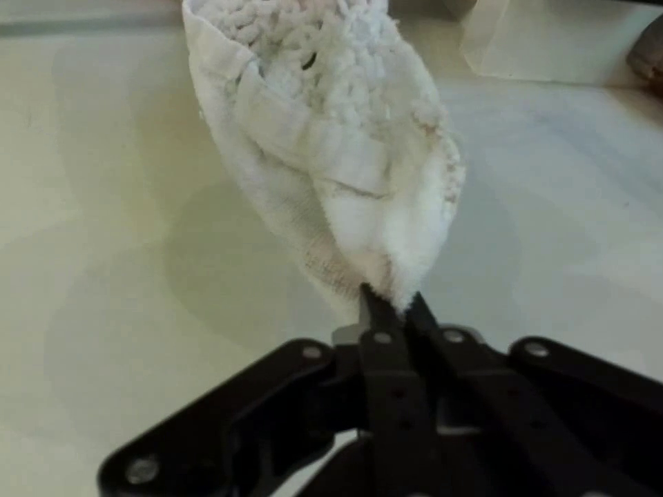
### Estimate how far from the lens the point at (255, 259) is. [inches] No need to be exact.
12 inches

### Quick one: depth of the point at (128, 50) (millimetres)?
474 millimetres

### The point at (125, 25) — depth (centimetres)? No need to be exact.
50 centimetres

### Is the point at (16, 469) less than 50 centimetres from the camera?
Yep

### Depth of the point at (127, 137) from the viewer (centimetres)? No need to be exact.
39 centimetres

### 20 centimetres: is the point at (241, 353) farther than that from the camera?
Yep

